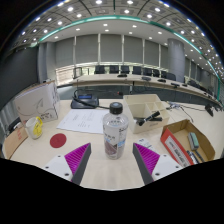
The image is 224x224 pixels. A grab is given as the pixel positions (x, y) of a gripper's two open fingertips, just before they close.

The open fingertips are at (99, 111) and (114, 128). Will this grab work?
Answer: No

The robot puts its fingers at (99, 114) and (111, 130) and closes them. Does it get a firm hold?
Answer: No

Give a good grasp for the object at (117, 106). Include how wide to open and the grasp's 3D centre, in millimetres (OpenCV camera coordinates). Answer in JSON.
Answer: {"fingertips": [[99, 121], [130, 113]], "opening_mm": 81, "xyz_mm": [8, 14, 203]}

